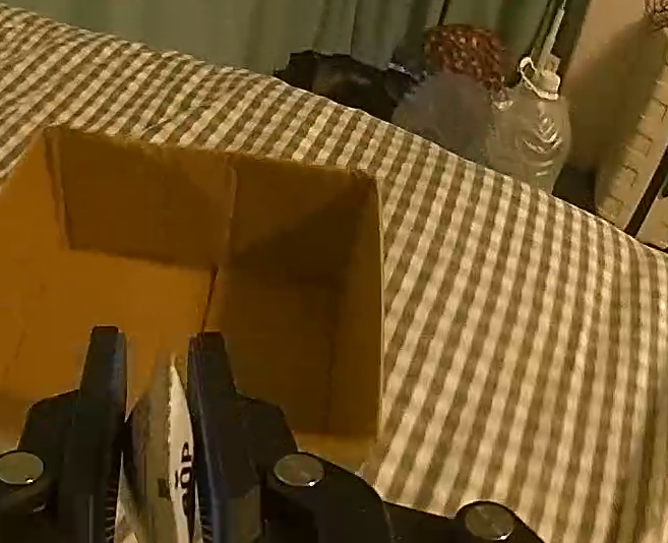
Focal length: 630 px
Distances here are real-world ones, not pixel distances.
The direct distance between the spot at pixel column 64, row 262 and the spot at pixel column 403, row 12 works out to 7 feet.
The z-distance from the camera to the spot at pixel column 246, row 50 is 6 feet.
When the spot at pixel column 591, row 209 and the spot at pixel column 310, row 486 are compared by camera distance, the farther is the spot at pixel column 591, row 209.
Between the spot at pixel column 403, row 12 and the spot at pixel column 64, row 262, the more distant from the lens is the spot at pixel column 403, row 12.
